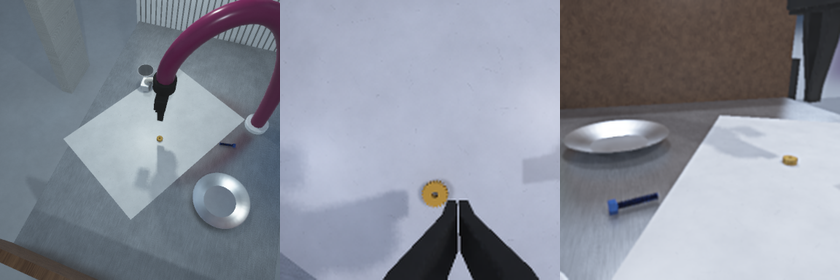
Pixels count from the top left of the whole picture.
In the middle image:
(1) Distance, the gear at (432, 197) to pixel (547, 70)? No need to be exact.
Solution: Estimated: 7 inches.
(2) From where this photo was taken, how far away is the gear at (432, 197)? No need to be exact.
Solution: Close to 10 inches.
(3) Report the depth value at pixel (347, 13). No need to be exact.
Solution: The camera is 11 inches from pixel (347, 13).
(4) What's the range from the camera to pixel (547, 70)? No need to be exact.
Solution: Around 10 inches.
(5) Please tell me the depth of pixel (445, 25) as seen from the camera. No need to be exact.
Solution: I'd estimate 11 inches.
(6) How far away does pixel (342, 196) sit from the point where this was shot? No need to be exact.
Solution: 11 inches from the camera.
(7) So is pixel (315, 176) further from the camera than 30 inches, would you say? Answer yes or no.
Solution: no
